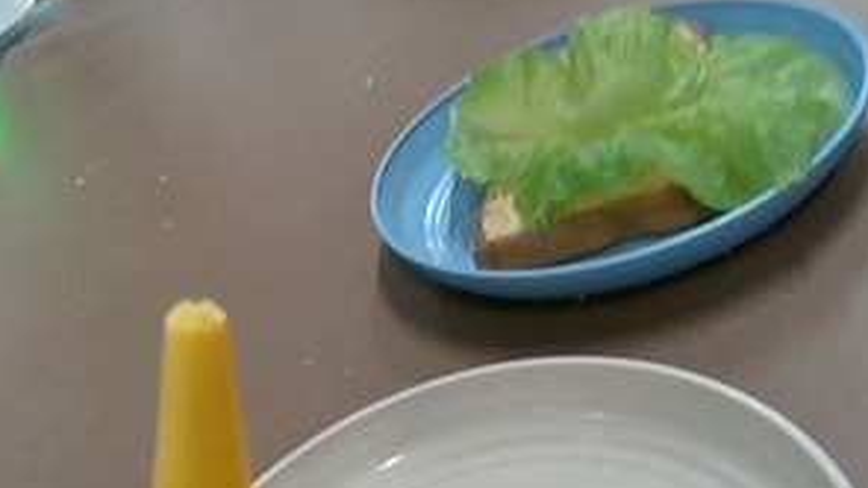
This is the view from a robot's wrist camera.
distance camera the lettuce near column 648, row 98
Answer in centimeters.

42.8 cm

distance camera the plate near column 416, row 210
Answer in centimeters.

47.7 cm

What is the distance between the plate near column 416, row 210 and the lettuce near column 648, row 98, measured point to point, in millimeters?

103 mm

